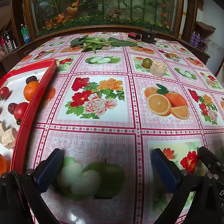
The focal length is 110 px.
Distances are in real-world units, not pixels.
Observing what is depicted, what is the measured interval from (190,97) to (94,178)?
0.733ft

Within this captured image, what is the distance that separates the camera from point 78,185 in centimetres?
8.5

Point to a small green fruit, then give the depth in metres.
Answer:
(147,62), 0.210 metres

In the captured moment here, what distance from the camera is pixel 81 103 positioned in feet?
0.495

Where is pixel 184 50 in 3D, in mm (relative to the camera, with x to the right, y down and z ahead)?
(368, -318, 373)

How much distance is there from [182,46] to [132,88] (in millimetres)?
534

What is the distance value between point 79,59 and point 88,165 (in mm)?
252

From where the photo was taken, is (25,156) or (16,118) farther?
(16,118)

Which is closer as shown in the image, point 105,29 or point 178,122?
point 178,122

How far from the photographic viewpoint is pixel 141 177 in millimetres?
93

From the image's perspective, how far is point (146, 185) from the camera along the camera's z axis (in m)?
0.088

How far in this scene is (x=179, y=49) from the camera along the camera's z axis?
369mm

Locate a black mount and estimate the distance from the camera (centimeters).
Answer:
(149, 36), 35.8 centimeters

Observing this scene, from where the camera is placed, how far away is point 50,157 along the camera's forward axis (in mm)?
79

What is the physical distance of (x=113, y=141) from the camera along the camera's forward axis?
119mm

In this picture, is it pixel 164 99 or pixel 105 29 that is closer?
pixel 164 99

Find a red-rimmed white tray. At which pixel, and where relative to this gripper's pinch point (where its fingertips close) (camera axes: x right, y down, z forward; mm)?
(39, 89), offset (-105, -79, 6)

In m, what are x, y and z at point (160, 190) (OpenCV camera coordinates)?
(0.054, 0.084, 0.083)

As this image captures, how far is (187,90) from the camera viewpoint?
18.9cm

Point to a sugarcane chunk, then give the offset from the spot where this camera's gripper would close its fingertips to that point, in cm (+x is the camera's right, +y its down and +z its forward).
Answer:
(158, 68), offset (10.3, -13.5, 6.4)

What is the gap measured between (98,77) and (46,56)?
0.264m
